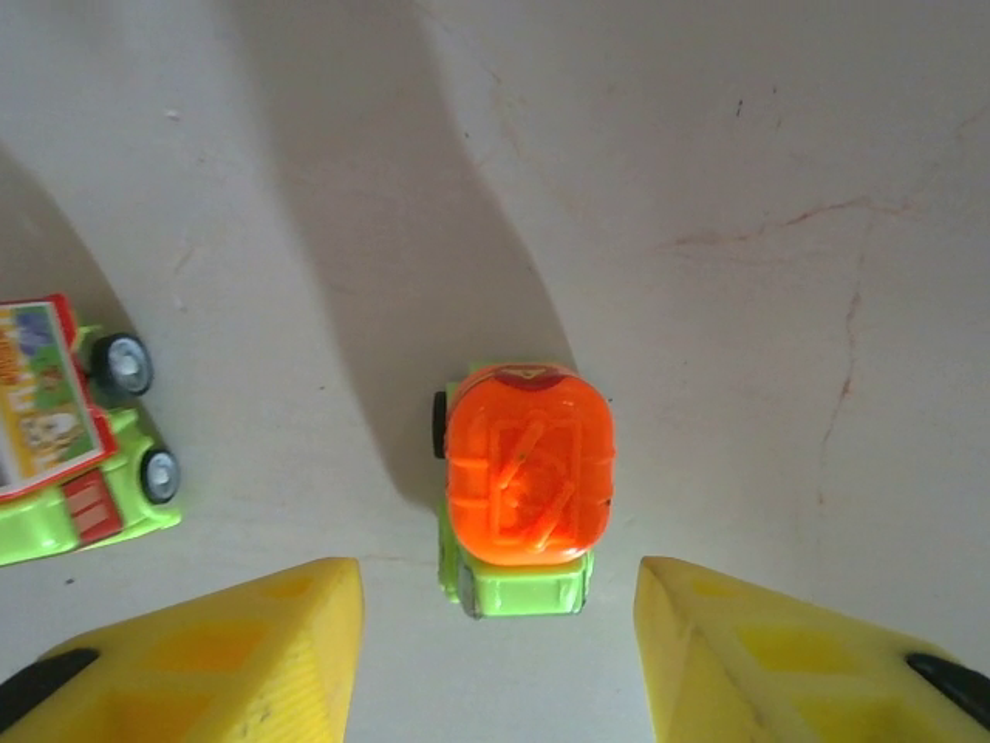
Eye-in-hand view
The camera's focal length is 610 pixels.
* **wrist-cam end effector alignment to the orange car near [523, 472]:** right 3 mm; up 20 mm
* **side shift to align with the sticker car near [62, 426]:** left 73 mm
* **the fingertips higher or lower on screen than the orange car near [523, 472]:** lower
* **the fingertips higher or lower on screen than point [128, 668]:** higher
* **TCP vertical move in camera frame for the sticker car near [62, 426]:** up
